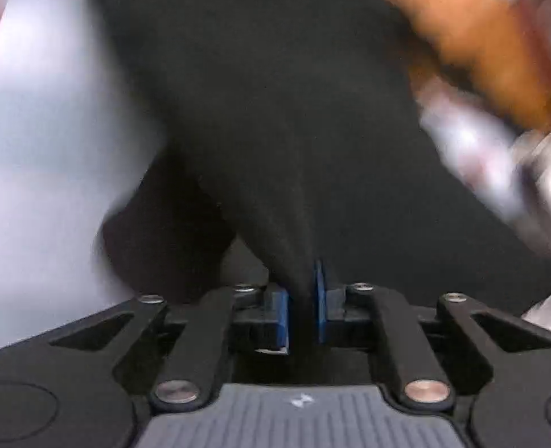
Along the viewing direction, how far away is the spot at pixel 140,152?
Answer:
About 27.4 centimetres.
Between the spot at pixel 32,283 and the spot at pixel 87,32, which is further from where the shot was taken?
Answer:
The spot at pixel 87,32.
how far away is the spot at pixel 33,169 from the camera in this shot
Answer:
About 23.0 centimetres.
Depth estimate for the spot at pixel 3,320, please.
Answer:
About 20.0 centimetres.
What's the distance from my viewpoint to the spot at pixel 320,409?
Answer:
About 6.3 centimetres.
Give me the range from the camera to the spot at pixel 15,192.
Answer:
About 22.0 centimetres.
